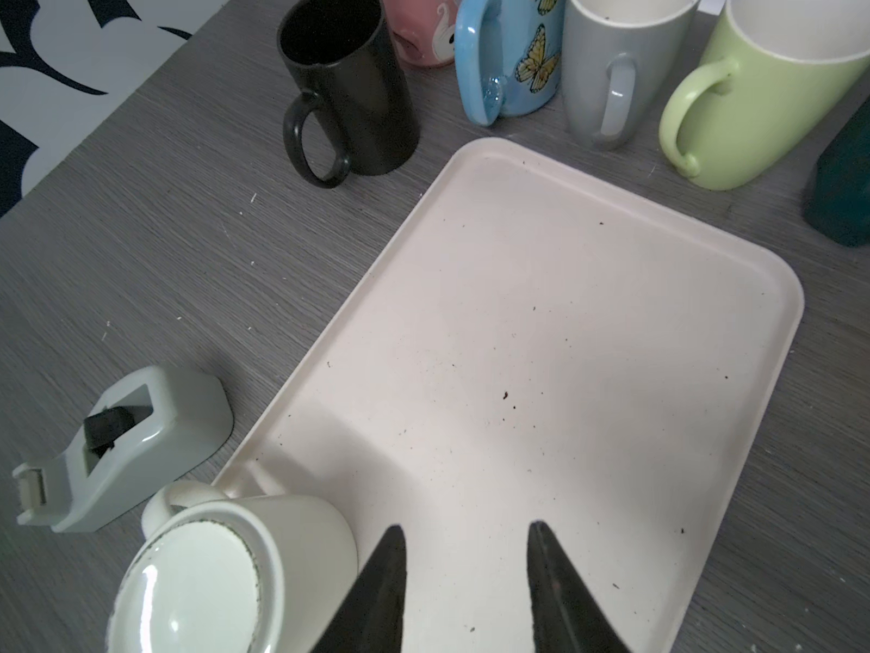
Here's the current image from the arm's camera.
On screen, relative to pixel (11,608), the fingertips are higher.
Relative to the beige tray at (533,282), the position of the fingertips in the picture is lower.
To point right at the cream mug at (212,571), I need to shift 113 millimeters left and 70 millimeters down.
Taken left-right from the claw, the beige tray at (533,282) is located 43 millimeters right.
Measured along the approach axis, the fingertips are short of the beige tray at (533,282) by 196 millimeters.
